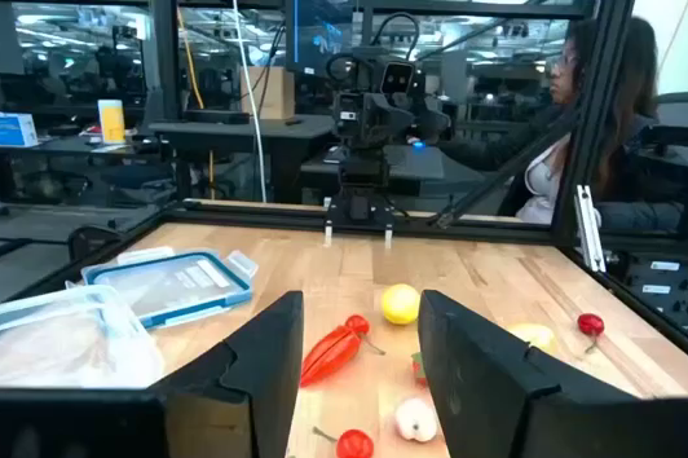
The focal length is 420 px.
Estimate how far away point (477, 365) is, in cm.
7.2
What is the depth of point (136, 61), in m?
3.390
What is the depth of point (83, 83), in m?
3.398
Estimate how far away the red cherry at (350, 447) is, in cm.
28.4
